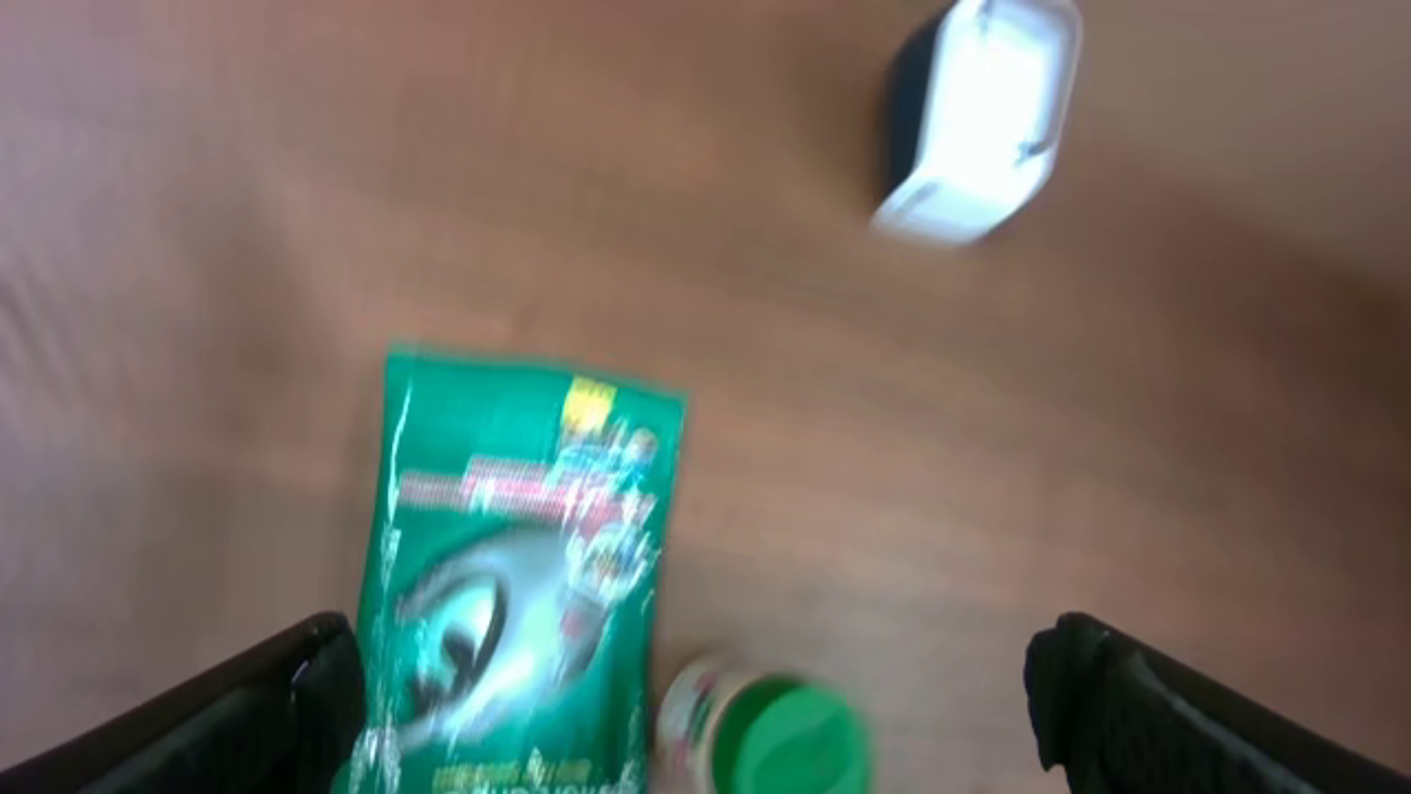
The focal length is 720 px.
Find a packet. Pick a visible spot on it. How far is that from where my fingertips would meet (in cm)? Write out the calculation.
Where the fingertips would meet: pixel (700, 652), depth ≈ 9.5 cm
Packet: pixel (525, 477), depth ≈ 30.2 cm
Ahead = object depth − fingertip depth = 30.2 − 9.5 = 20.7 cm
Right of the fingertips ≈ -7.6 cm
Down from the fingertips ≈ -0.1 cm
Straight-line distance = √(ahead² + right² + down²) = √(20.7² + (-7.6)² + (-0.1)²) = 22.1 cm
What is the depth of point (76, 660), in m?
0.25
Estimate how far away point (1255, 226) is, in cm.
58.8
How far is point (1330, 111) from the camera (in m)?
0.54
